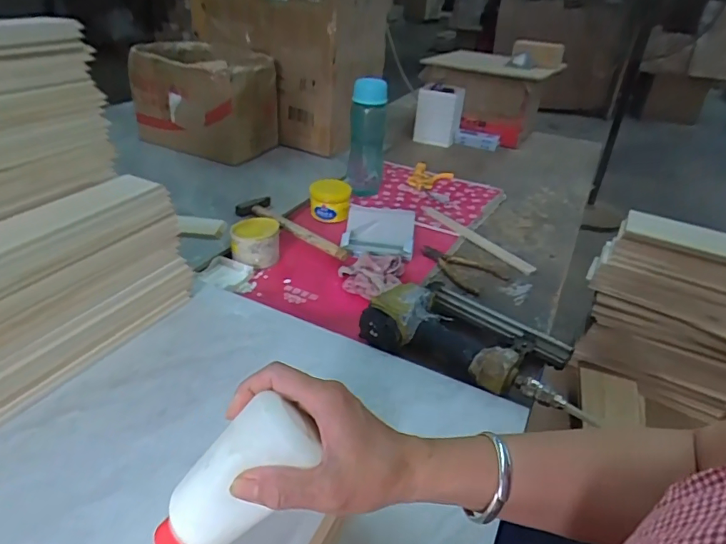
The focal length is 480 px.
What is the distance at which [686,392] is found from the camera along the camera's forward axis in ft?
3.017

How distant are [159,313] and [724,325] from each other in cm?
91.5

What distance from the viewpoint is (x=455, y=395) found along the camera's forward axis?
552 mm

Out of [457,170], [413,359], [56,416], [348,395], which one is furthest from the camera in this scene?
[457,170]

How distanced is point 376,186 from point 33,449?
840 millimetres

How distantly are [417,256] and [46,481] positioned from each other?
1.947ft

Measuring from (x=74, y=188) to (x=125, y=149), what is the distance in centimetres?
68.7

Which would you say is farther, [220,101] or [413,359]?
[220,101]

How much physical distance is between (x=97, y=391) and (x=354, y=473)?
0.365 m

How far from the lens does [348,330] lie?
2.150ft

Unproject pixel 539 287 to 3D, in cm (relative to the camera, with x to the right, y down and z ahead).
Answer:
(28.1, 2.5, 77.0)

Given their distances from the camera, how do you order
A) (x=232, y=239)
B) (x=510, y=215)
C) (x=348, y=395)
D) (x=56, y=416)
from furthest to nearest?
(x=510, y=215) > (x=232, y=239) > (x=56, y=416) > (x=348, y=395)

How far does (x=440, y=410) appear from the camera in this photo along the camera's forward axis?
535 millimetres

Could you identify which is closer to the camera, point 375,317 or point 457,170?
point 375,317

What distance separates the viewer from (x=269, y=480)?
0.288 m

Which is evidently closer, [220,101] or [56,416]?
[56,416]

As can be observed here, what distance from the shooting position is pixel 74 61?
1.727 ft

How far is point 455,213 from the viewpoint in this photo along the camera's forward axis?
1003mm

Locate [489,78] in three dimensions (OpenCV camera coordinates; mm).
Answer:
(339, -517, 1291)

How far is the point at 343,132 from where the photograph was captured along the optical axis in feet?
3.525

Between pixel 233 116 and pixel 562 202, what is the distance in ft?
2.489

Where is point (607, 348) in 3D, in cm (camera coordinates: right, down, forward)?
(48.1, 15.0, 95.0)

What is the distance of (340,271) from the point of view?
0.773 meters
